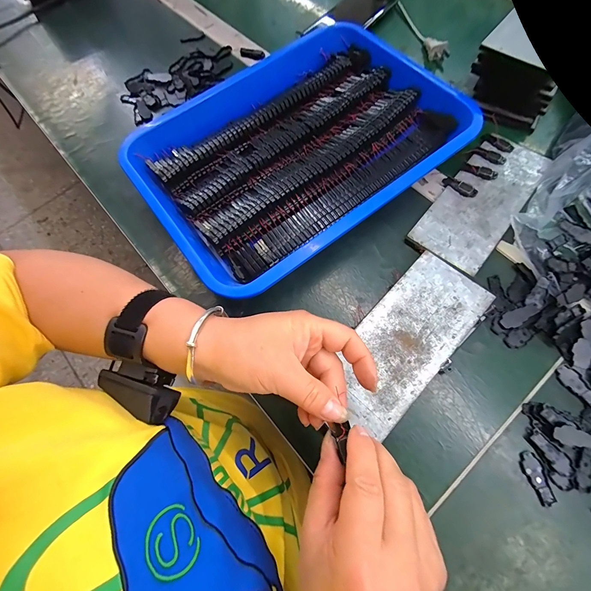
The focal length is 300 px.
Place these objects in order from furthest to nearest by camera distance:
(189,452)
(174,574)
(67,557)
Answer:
(189,452)
(174,574)
(67,557)

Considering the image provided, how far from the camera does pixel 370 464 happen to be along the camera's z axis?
0.558 feet

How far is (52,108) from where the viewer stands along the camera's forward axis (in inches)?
17.07

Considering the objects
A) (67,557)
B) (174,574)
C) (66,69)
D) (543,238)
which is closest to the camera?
(67,557)

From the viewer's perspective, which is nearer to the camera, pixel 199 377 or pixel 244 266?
pixel 199 377

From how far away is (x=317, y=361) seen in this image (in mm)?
223

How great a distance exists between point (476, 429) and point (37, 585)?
31.1 centimetres

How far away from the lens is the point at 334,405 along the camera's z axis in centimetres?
19.9

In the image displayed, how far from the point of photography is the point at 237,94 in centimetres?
38.4

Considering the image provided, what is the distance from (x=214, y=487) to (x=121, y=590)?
0.08 metres

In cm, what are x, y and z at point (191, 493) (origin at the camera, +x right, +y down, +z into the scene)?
(-7.4, 14.0, 20.9)

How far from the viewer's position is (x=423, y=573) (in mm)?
150

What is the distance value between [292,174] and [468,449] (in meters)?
0.32

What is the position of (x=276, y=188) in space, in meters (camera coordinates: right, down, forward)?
(-0.022, -0.120, 0.331)

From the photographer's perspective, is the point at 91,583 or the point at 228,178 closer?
the point at 91,583

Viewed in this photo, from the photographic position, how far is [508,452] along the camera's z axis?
0.26m

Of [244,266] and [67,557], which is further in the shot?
[244,266]

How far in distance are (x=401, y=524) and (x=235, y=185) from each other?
0.33 m

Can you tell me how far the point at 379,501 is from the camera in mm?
158

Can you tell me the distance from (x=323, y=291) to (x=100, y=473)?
230mm

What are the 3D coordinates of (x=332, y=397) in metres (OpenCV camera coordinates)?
(0.025, 0.069, 0.200)

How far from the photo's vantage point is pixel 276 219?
33.3cm

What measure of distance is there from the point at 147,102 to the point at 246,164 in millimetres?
229
